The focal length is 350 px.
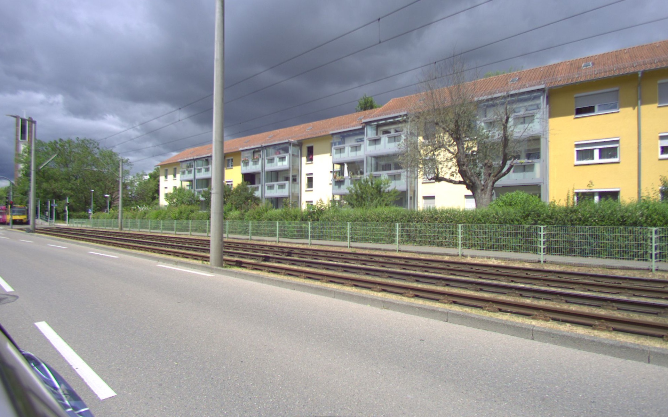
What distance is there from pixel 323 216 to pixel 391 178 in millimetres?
7161

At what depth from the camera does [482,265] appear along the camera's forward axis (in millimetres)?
10331

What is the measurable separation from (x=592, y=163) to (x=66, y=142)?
8557cm

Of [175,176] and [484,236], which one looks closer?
[484,236]

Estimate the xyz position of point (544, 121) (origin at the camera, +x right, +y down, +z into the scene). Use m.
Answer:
(11.77, -4.57, 18.94)

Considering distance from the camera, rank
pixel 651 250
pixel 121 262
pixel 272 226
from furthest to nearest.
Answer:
pixel 272 226, pixel 121 262, pixel 651 250

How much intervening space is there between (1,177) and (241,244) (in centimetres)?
3784

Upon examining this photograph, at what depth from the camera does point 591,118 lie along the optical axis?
1888cm

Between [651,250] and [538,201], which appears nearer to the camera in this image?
[651,250]

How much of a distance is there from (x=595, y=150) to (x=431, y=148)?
31.9 ft

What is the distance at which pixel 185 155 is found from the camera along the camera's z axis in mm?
51241

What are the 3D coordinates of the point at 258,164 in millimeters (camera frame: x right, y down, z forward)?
(-7129, -4192, 35349)

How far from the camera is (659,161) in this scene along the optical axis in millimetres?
17188

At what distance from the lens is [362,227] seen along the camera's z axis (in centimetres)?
1788

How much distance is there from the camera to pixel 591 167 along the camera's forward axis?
18844mm

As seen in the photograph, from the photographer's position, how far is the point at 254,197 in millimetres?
29281

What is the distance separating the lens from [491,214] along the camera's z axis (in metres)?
13.8

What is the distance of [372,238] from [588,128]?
1335 cm

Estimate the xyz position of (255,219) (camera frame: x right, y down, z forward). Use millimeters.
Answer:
(-5050, 795, 23844)

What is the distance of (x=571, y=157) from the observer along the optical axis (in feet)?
63.6

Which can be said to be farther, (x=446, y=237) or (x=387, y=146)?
(x=387, y=146)

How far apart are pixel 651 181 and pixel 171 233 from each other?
30.6 meters

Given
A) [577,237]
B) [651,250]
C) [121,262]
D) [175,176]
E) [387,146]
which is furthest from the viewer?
[175,176]
